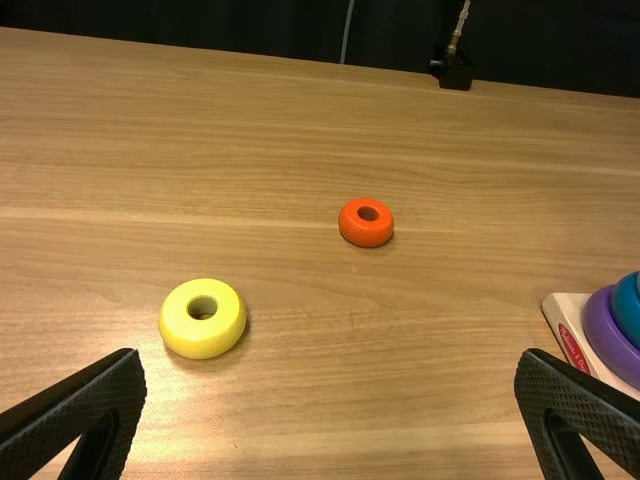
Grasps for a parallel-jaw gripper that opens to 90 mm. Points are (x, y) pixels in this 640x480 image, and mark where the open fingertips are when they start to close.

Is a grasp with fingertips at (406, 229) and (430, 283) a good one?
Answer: No

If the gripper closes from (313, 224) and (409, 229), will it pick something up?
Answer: Yes

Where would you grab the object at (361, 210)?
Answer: [[325, 218], [403, 240]]

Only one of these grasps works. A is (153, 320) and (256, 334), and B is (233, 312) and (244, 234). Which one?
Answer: A

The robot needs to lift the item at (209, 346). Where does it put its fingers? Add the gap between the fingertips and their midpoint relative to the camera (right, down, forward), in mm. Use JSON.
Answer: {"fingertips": [[140, 337], [263, 315]], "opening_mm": 70, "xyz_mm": [-70, 52, 230]}

